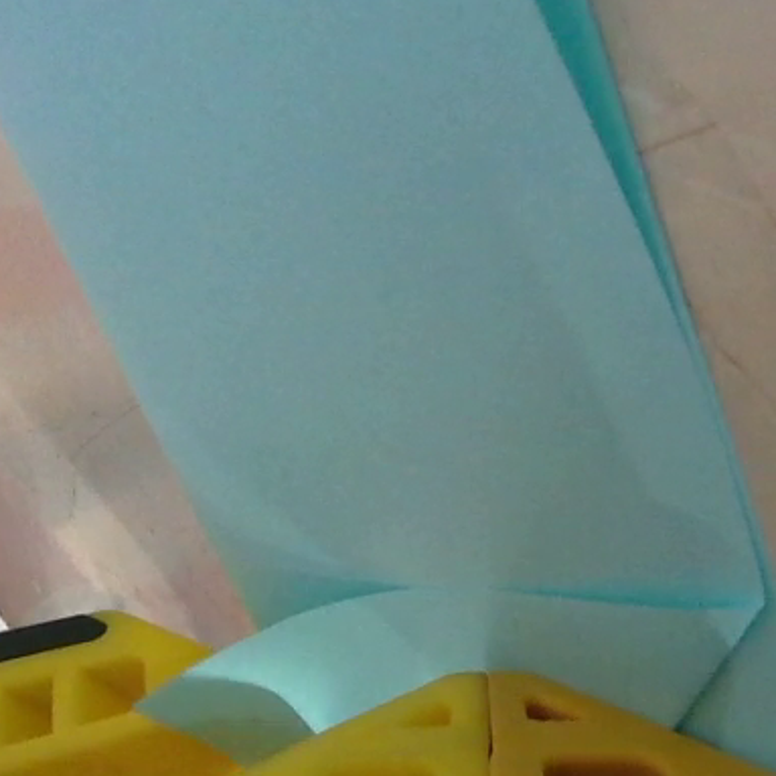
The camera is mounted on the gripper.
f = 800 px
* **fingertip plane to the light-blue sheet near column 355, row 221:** 15 mm
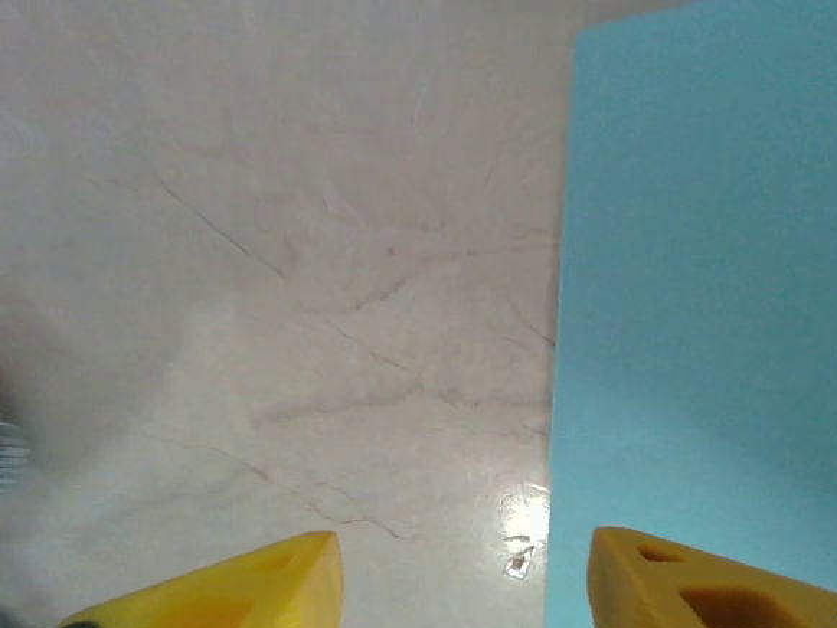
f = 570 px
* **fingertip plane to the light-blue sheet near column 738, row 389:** 35 mm
